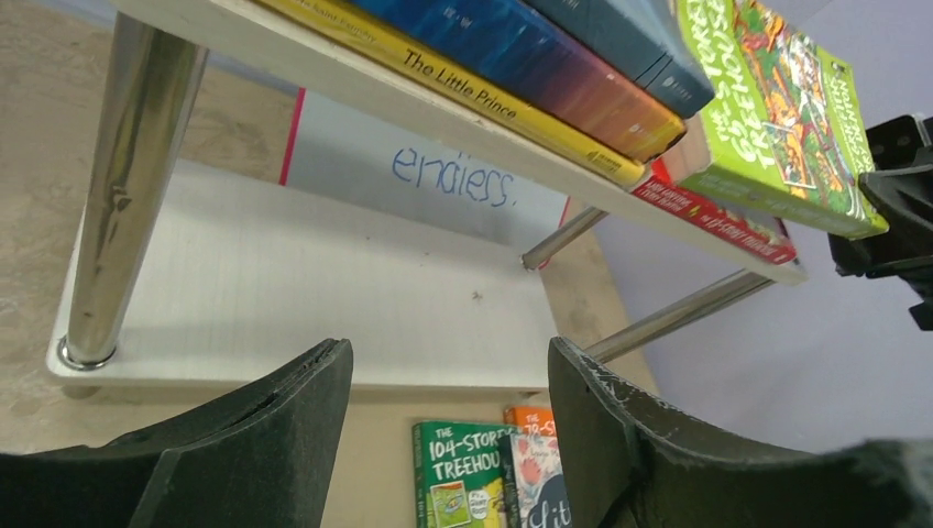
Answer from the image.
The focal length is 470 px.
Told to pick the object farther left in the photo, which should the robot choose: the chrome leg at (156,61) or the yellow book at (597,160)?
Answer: The chrome leg
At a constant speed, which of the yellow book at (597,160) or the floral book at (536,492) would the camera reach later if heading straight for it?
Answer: The floral book
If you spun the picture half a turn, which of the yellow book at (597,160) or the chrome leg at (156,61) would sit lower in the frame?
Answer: The chrome leg
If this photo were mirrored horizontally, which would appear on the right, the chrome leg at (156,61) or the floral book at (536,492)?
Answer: The chrome leg
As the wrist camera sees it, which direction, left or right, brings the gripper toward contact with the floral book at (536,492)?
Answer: Right
